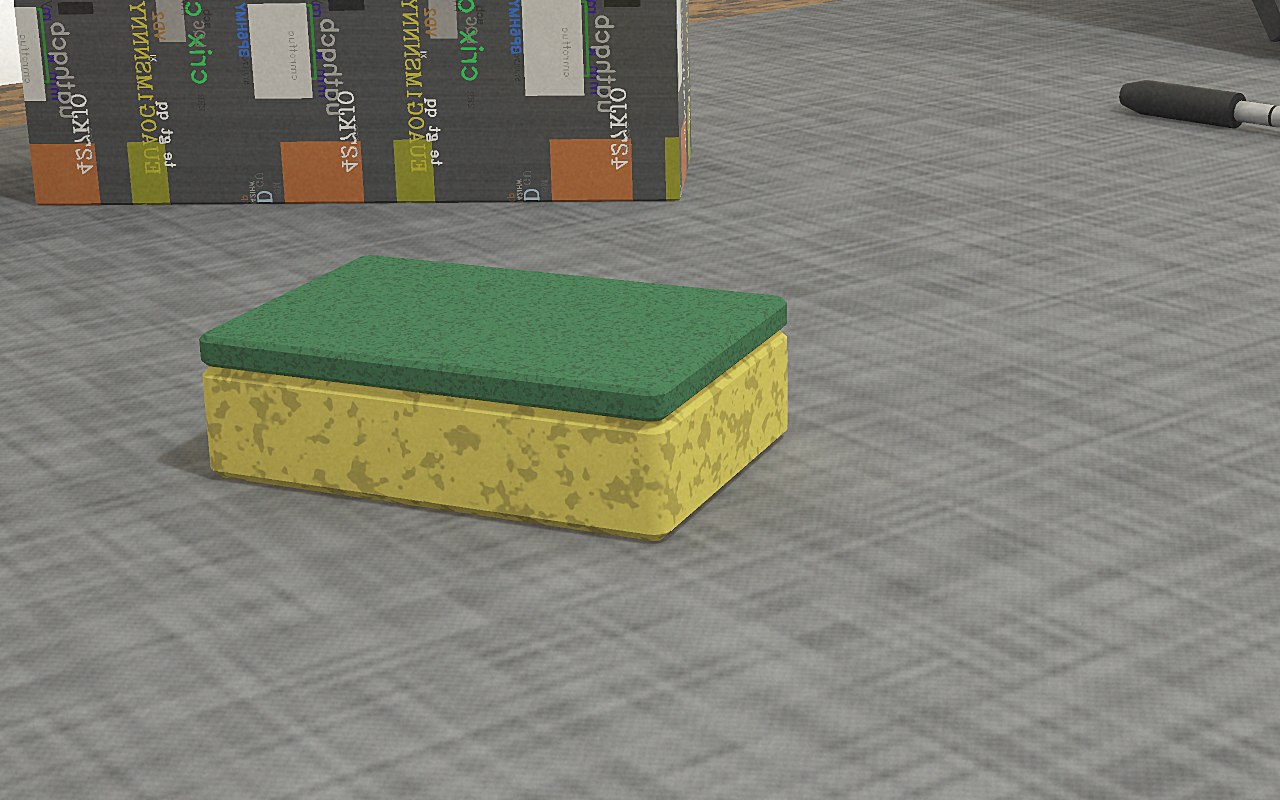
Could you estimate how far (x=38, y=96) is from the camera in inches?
25.67

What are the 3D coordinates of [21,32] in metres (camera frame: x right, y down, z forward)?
(-0.170, -0.101, 0.646)

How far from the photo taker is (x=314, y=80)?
64.5 cm

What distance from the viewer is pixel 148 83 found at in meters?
0.648

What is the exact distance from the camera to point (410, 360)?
1.390 feet

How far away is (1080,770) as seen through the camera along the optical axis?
0.330 m

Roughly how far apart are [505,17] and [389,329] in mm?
213

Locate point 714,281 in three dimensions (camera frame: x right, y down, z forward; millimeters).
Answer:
(18, -29, 572)

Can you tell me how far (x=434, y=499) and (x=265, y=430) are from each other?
0.121 ft

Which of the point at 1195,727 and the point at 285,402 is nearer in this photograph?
the point at 1195,727

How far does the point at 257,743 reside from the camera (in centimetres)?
34.5

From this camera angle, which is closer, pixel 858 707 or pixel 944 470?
pixel 858 707

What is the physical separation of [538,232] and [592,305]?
0.558ft

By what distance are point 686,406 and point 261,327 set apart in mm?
86

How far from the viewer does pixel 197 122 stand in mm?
651

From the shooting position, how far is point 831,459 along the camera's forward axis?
0.452 meters
